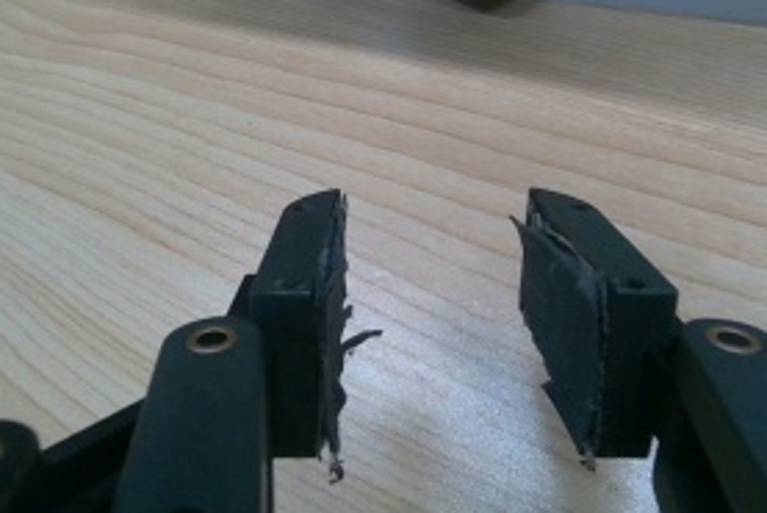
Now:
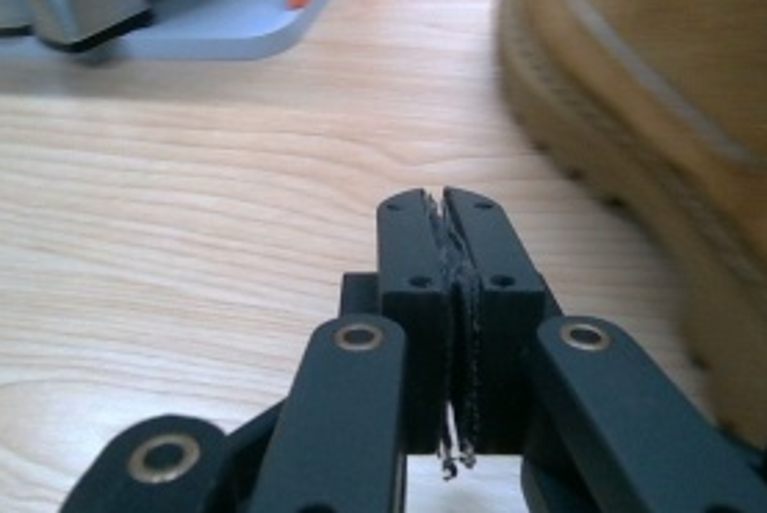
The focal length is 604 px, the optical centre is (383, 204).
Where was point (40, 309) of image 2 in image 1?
out of view
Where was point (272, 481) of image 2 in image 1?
on the gripper
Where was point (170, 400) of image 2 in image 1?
out of view
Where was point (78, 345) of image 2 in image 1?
out of view
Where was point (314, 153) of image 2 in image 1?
out of view
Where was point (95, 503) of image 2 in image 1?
on the gripper
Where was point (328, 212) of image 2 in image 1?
out of view
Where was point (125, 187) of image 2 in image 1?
hidden
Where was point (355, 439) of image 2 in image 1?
on the gripper
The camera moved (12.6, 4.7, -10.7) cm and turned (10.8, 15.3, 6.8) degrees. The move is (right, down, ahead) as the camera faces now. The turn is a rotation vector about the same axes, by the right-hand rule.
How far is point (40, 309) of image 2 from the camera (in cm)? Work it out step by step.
Same point in image 1: out of view, so can't triangulate
Estimated depth ≈ 19.4 cm
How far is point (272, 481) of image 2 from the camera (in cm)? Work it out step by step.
Same point in image 1: it moves with the camera, so can't triangulate
Estimated depth ≈ 4.9 cm
